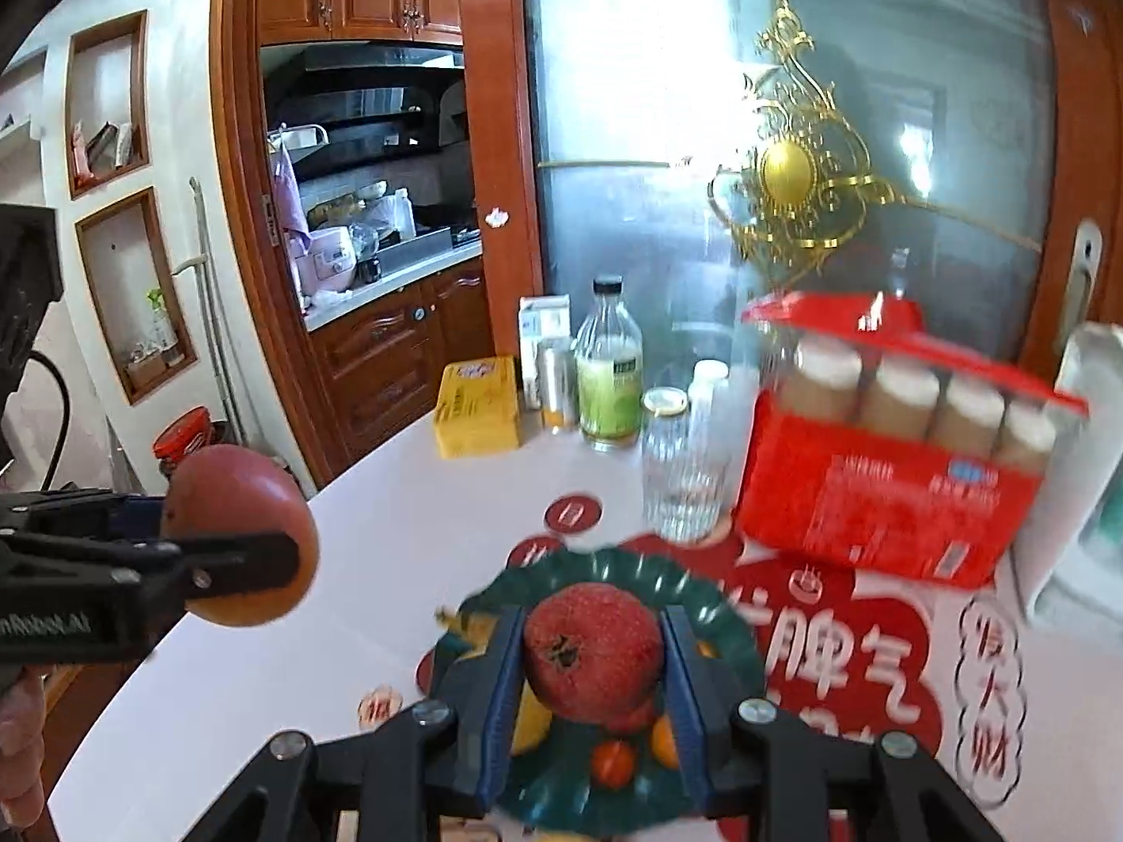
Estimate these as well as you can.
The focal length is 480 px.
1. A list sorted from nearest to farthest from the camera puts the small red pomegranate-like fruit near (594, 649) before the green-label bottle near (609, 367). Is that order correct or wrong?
correct
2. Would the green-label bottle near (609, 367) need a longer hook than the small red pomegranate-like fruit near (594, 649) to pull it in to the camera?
yes
